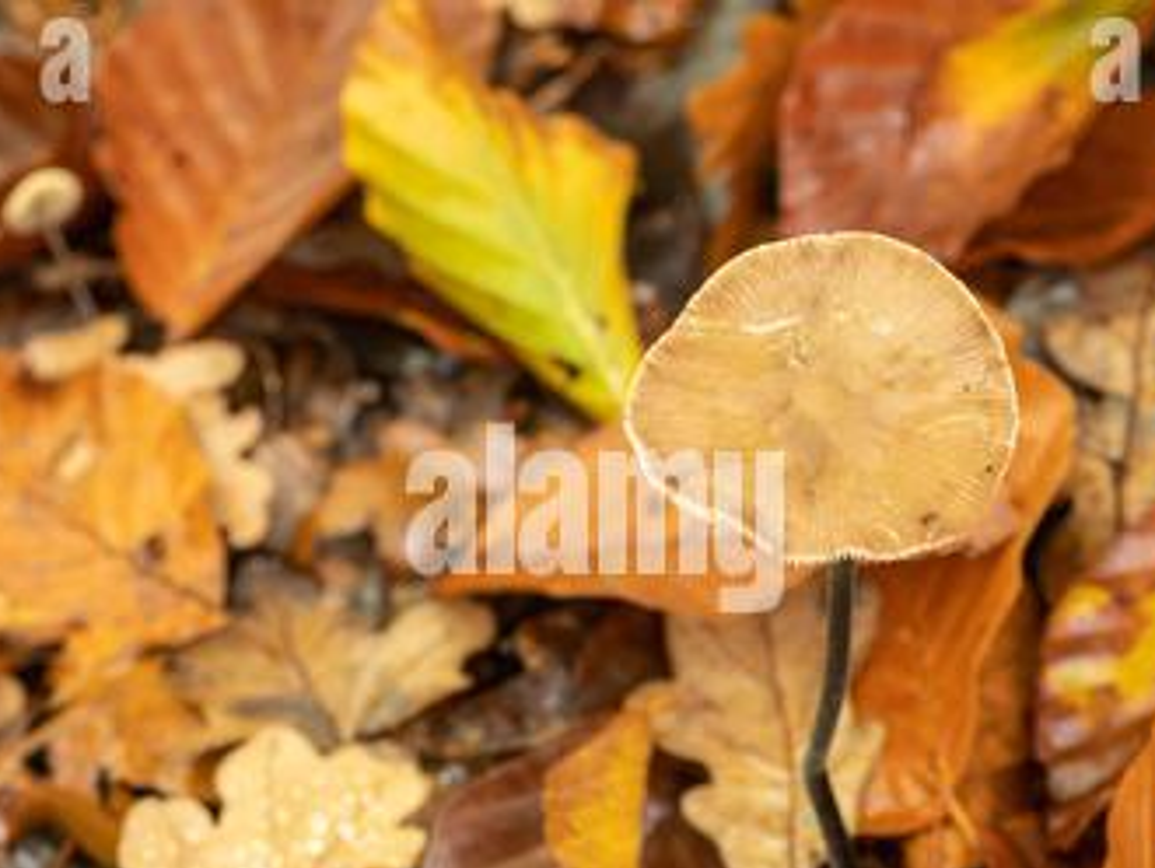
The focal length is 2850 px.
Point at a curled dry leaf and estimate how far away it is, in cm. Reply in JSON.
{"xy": [953, 631], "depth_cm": 33.9}
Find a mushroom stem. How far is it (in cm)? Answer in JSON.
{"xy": [827, 796], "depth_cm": 31.7}
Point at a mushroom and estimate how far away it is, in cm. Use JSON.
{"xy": [834, 432], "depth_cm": 28.0}
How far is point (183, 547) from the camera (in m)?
0.376
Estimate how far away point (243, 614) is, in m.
0.375
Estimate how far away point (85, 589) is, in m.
0.373
